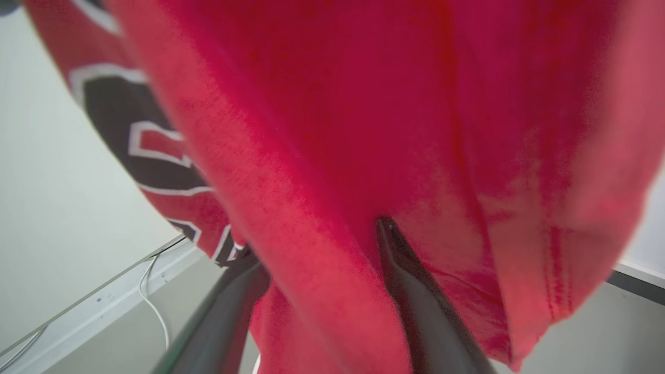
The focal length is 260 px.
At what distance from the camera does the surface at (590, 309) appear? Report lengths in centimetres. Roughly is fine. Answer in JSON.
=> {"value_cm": 47}
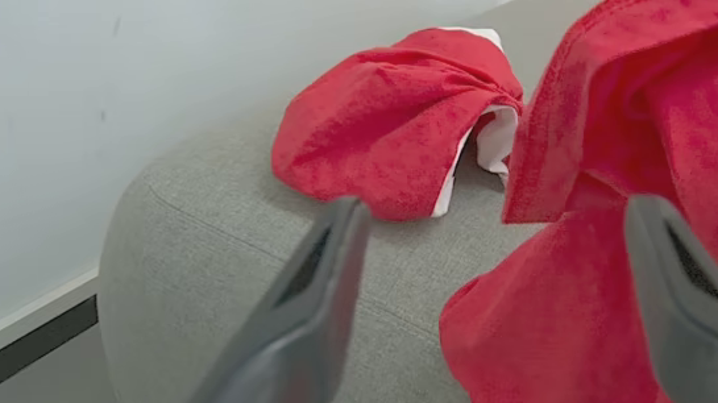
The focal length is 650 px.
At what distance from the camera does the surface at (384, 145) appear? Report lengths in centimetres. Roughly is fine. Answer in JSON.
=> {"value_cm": 43}
